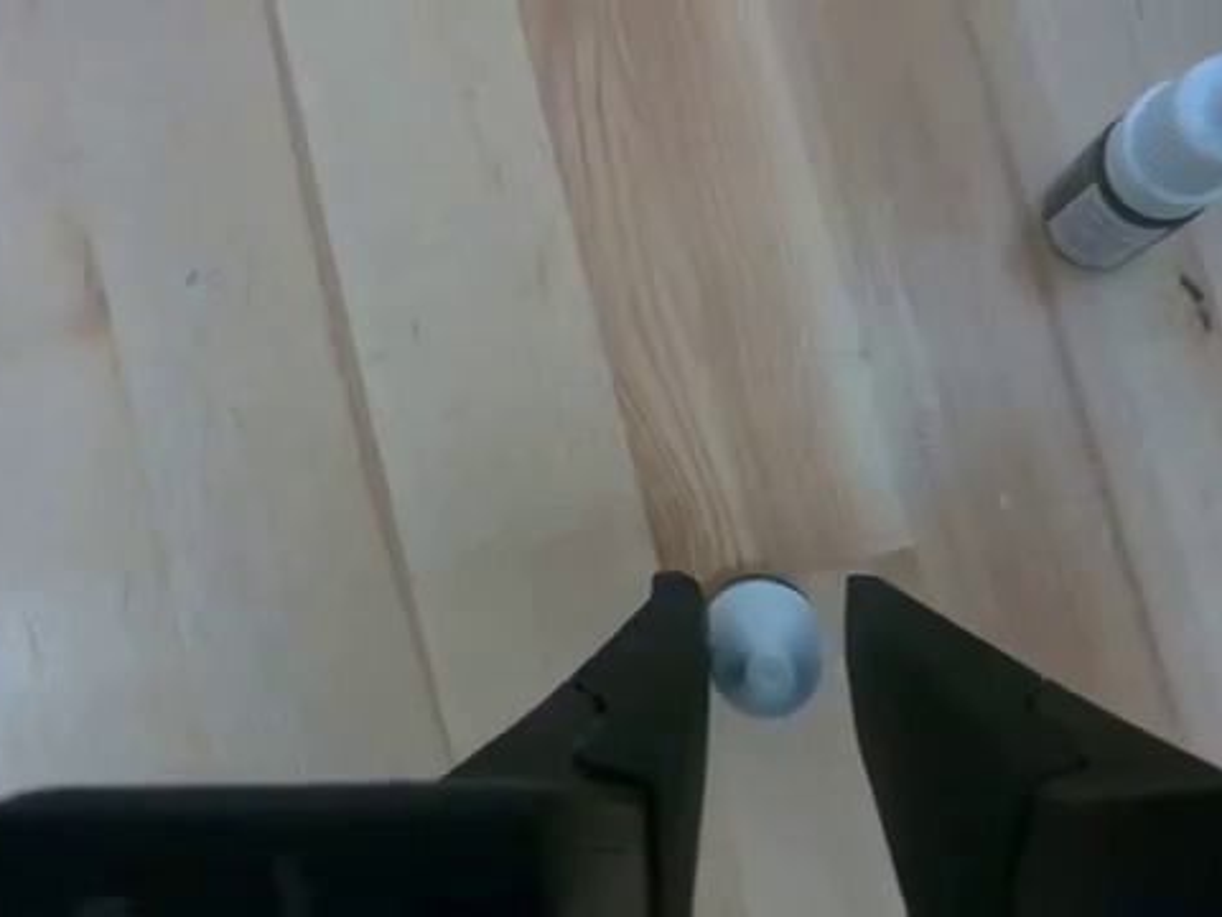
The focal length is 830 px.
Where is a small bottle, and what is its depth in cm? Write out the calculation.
Position in the image: (1172, 154)
Endpoints: (1133, 104), (1217, 199)
Size in pixels = sqrt((1217 - 1133)^2 + (199 - 104)^2) = 127 px
Actual size: about 1.7 cm
Distance from the camera = focal length * actual size / size in pixels = 830 * 1.7 / 127 = 11.1 cm
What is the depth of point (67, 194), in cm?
15.3
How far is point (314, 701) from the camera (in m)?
0.146
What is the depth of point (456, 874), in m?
0.036
